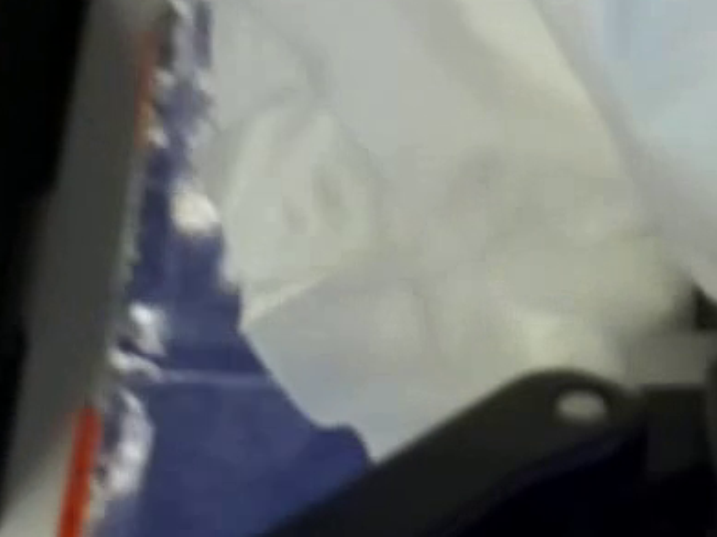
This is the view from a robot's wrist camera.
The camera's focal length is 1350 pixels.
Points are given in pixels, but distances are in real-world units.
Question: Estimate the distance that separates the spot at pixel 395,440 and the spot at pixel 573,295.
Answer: 3.2 cm

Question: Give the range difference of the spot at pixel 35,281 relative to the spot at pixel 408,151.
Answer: 10.3 cm

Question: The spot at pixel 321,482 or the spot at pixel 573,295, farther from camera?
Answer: the spot at pixel 321,482

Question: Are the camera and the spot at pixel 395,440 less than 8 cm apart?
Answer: no

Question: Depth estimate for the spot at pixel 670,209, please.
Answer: 13.2 cm

